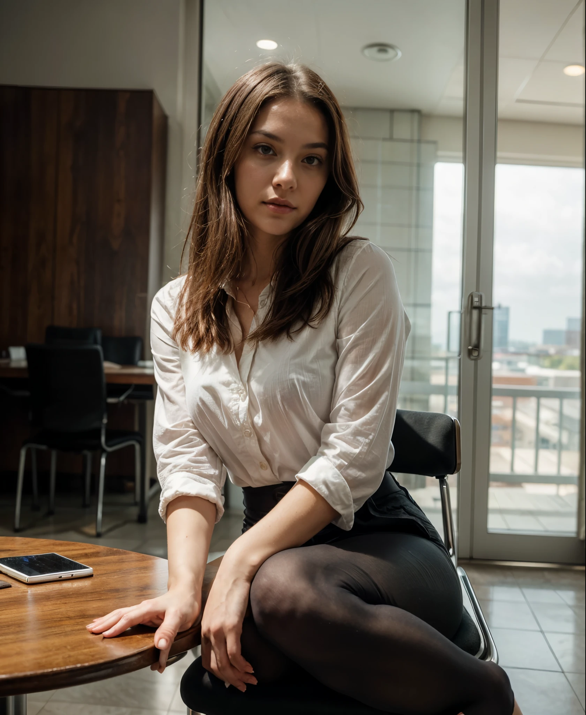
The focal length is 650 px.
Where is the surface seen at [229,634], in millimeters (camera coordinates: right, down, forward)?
(-77, 337, 786)

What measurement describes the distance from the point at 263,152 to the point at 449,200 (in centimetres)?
207

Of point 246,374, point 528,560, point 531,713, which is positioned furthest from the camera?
point 528,560

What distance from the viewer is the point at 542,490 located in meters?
3.05

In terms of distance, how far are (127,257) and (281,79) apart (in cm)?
331

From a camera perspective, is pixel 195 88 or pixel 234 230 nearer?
pixel 234 230

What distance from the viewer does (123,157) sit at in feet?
13.7

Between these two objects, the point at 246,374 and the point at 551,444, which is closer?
the point at 246,374

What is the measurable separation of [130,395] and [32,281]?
131 centimetres

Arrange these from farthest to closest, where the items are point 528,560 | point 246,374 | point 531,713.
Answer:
point 528,560, point 531,713, point 246,374

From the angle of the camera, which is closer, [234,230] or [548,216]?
[234,230]

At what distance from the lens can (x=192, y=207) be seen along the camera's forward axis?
1.27 m

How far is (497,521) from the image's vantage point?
3.00 meters

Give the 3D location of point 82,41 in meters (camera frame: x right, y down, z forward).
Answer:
(-1.41, -2.12, 4.33)

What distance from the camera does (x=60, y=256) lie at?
4254 millimetres

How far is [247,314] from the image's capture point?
46.4 inches

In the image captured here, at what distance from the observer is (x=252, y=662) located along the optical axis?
0.82 meters

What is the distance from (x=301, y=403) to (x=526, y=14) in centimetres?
266

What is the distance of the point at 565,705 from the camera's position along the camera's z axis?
5.67ft

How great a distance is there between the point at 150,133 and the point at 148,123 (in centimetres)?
7

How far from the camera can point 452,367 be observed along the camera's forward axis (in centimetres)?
301

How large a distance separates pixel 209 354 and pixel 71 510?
289 cm

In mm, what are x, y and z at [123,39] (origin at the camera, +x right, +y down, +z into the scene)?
(-1130, -2115, 4301)
